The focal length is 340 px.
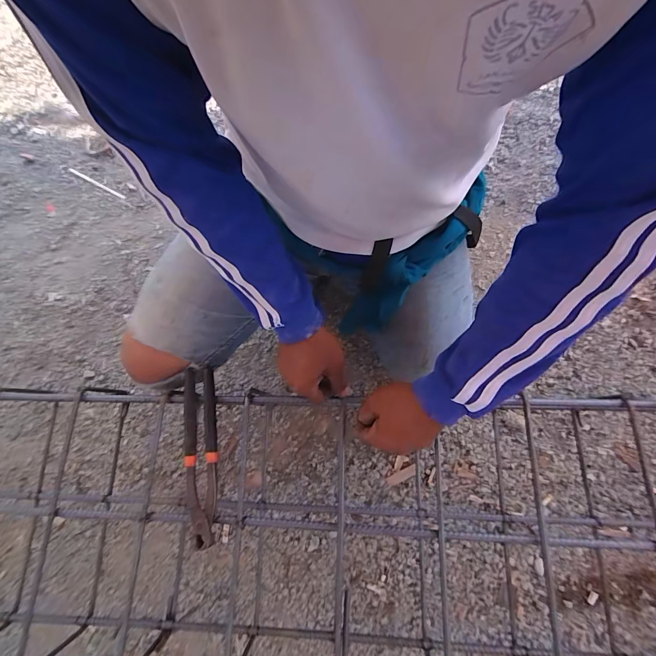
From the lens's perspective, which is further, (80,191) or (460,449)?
(80,191)

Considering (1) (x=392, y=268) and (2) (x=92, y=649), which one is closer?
(1) (x=392, y=268)

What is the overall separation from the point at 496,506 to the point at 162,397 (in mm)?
627

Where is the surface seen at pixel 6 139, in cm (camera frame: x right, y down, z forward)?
(-87.3, -51.3, 92.9)

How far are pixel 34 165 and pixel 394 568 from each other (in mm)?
1279

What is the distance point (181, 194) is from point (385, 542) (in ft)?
2.247

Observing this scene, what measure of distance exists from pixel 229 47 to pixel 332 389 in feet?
1.142

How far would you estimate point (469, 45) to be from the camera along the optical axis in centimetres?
17.9

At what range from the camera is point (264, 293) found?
0.374 meters

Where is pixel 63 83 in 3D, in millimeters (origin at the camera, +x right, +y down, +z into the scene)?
(-179, -165, 231)

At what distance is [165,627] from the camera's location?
0.495m

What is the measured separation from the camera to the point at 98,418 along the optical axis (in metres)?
0.733

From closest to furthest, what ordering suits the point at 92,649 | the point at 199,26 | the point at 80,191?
the point at 199,26, the point at 92,649, the point at 80,191

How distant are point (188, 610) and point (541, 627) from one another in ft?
2.146

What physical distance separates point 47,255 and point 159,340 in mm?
622

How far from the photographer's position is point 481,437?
2.278ft

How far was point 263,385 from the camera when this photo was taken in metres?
0.734

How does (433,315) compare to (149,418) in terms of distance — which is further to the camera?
(149,418)

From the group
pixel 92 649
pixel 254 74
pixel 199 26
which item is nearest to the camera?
pixel 199 26

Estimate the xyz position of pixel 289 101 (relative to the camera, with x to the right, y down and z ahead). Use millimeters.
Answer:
(-25, -147, 222)

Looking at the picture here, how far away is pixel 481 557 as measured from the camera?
64.6cm

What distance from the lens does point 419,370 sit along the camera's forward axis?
575 mm

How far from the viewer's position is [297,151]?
267 mm
